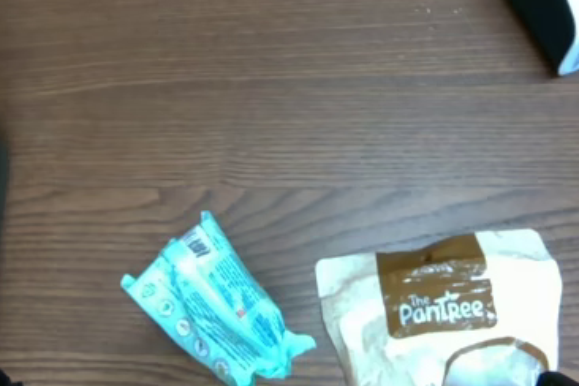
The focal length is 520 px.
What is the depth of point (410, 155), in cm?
38.1
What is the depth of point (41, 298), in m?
0.382
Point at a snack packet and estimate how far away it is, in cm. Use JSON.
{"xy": [440, 312], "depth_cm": 32.9}
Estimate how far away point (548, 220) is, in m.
0.363
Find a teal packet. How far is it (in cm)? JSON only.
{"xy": [198, 293], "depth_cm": 34.2}
